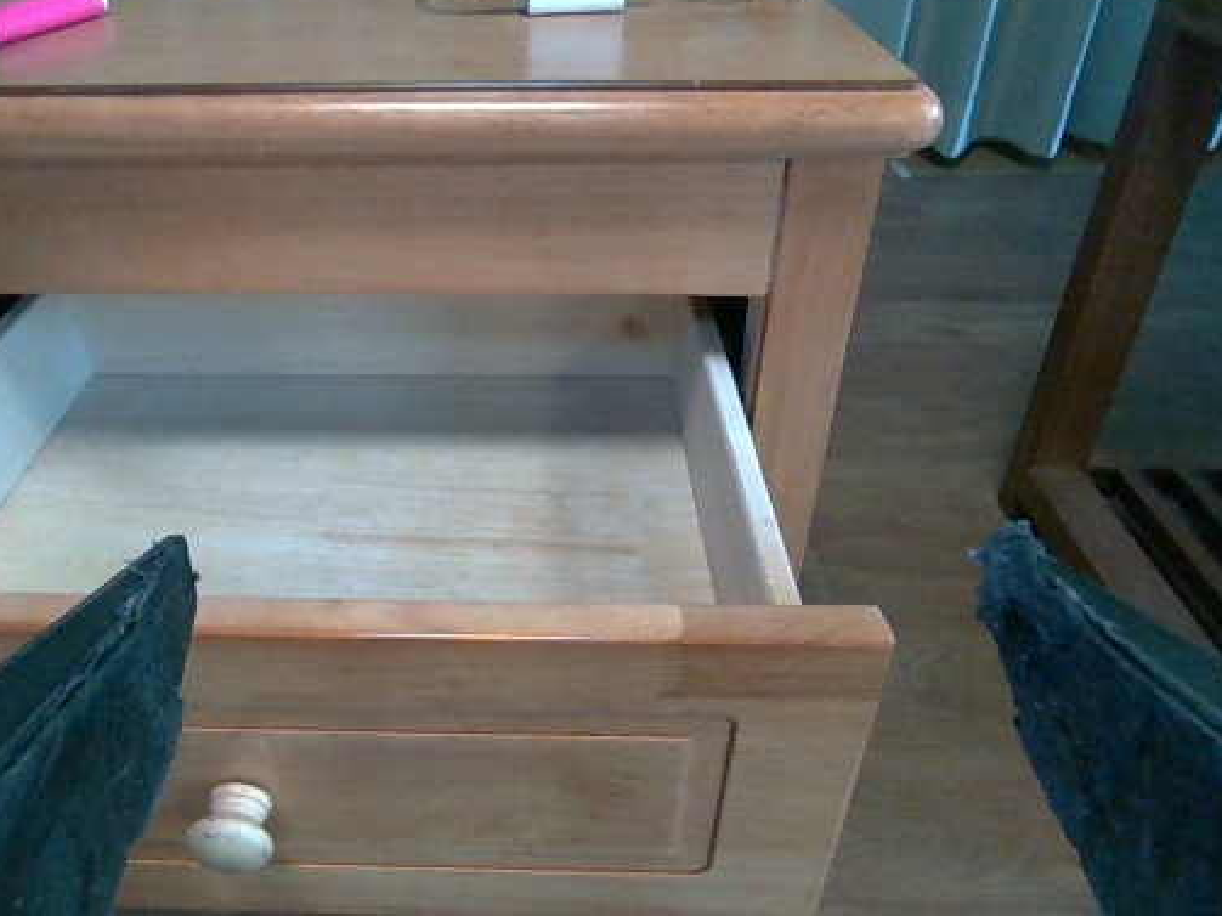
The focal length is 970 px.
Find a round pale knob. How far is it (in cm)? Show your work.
Pixel: (232, 844)
Edge pixels: (188, 828), (263, 828)
Apparent size = 263 - 188 = 75 px
Real size ≈ 2.1 cm
Depth = focal length · real size / apparent size = 970 · 2.1 / 75 = 27.2 cm
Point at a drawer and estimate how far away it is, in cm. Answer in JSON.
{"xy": [518, 666], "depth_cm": 26.1}
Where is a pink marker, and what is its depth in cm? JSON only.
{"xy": [10, 23], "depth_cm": 42.5}
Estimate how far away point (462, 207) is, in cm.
38.7
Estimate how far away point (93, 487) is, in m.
0.476
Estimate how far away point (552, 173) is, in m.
0.376
